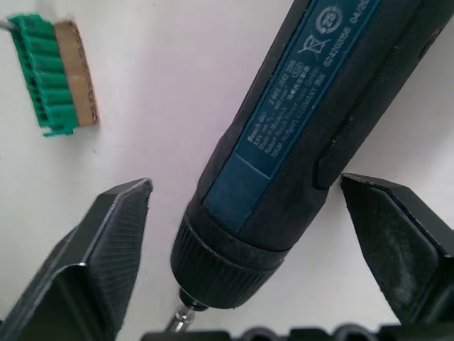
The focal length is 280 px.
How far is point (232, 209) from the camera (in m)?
0.082
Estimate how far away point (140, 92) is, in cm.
11.2
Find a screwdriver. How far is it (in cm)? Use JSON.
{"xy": [341, 58], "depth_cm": 6.3}
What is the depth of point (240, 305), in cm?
9.8
